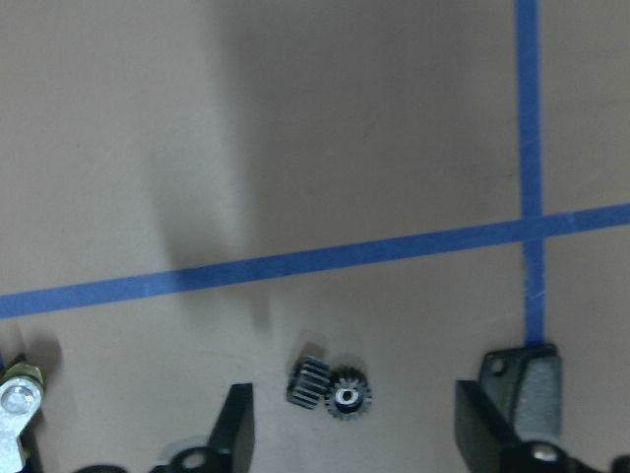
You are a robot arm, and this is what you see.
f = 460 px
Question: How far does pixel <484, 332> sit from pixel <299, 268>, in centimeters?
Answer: about 9.2 cm

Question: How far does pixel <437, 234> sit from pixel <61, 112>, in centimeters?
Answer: about 16.1 cm

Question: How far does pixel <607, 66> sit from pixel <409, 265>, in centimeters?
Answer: about 11.9 cm

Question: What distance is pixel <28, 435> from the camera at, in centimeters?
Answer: about 20.2 cm

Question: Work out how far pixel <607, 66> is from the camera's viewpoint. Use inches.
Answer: about 7.6 in

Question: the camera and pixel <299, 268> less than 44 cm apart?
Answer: yes

